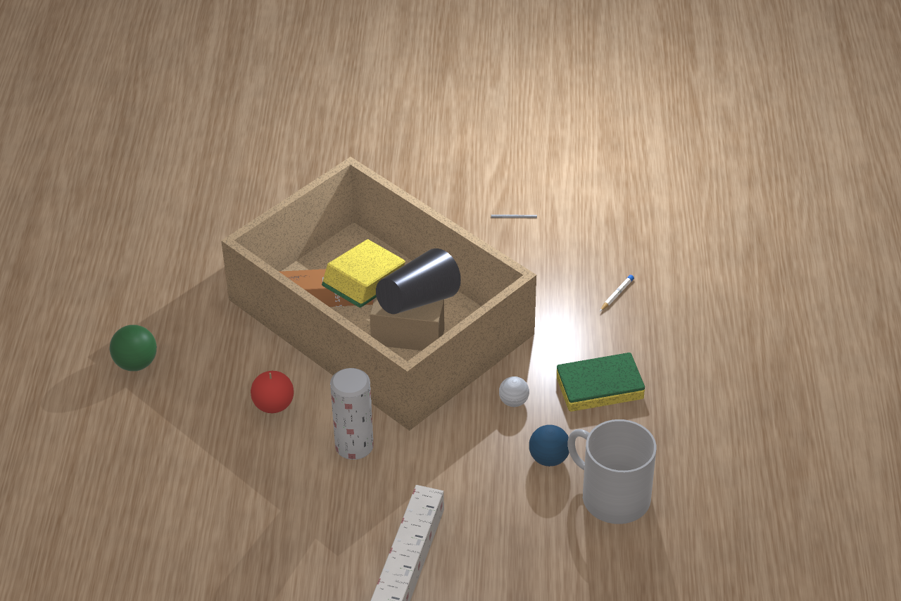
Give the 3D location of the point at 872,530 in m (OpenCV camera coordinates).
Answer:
(0.557, 0.303, 2.433)

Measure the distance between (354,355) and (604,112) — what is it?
745 millimetres

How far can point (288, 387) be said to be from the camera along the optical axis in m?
2.57

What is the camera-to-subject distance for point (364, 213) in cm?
283.6

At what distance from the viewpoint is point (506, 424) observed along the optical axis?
257.2cm

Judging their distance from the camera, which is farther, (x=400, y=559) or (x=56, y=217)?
(x=56, y=217)

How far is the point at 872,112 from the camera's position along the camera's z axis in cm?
306.2

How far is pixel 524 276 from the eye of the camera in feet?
8.57

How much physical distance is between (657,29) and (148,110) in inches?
35.19

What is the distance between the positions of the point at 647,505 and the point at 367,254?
55.6cm

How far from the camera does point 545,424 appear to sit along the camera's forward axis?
2572 millimetres

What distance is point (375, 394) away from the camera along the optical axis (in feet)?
8.46

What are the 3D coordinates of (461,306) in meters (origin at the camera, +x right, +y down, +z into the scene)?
(0.016, 0.009, 2.736)

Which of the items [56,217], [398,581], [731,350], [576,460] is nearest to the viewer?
[398,581]

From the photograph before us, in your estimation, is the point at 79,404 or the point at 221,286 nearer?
the point at 79,404

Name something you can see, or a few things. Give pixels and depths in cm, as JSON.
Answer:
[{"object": "pencil", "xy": [617, 292], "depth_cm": 274.7}]

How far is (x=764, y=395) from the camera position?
260.7 cm

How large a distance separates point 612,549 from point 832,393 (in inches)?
16.91
